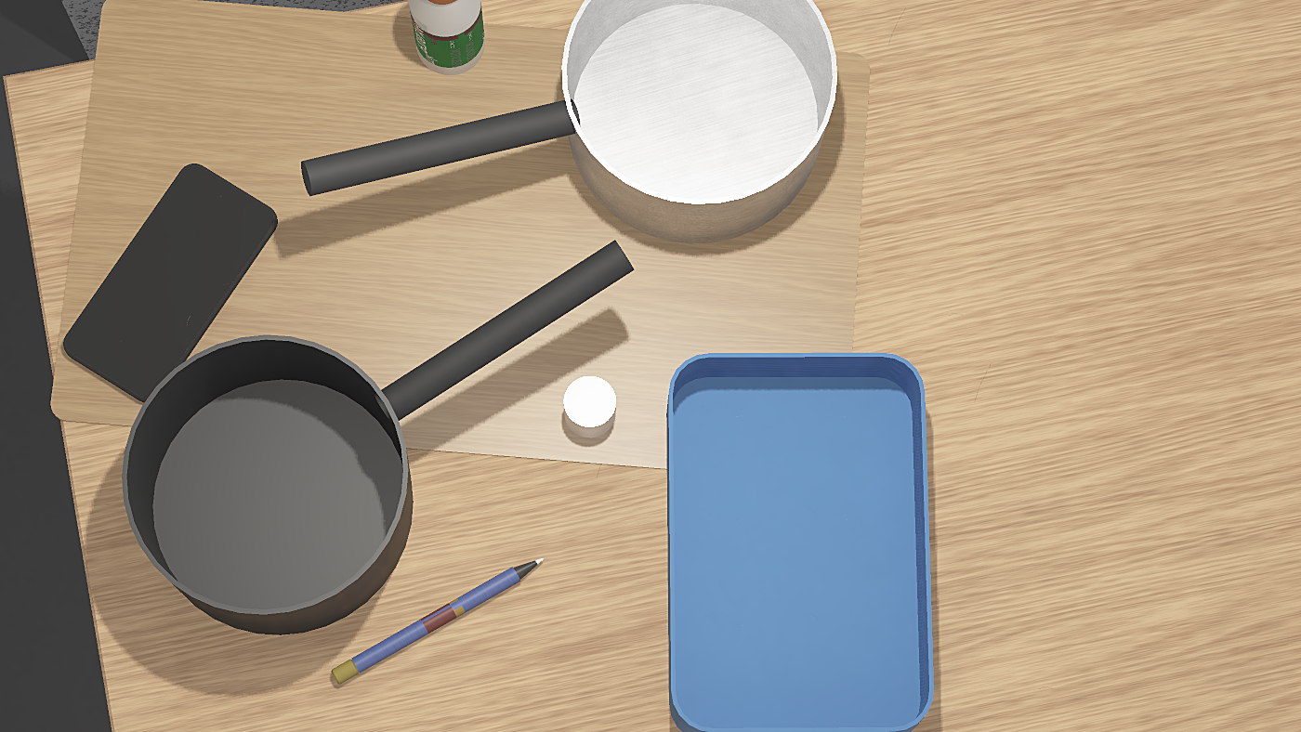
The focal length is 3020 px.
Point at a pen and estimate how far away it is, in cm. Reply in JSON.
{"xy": [432, 621], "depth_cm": 186.2}
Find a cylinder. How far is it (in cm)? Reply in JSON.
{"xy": [589, 406], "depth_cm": 187.4}
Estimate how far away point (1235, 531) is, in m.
1.895
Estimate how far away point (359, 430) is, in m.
1.895
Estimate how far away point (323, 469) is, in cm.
188.9
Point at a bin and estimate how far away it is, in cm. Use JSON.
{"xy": [798, 543], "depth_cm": 188.4}
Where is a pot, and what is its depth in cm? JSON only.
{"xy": [300, 464], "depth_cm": 188.9}
